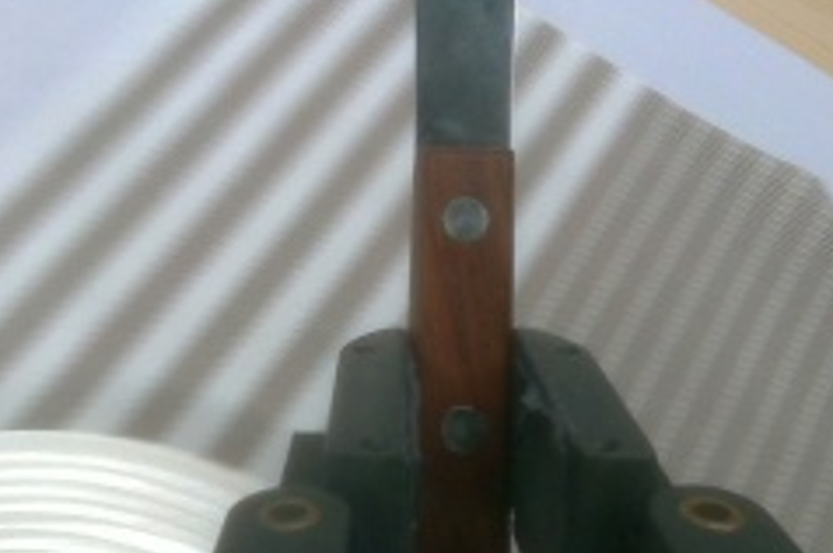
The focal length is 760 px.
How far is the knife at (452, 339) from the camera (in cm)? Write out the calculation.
Actual size ≈ 1.2 cm
Edges: (411, 339), (513, 340)
Size in the image = √((513 - 411)² + (340 - 339)²) = 102 px
Distance = focal length × actual size / size in the image = 760 × 1.2 / 102 = 8.9 cm
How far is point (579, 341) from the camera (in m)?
0.236
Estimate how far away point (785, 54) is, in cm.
28.8
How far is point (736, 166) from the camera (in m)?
0.268
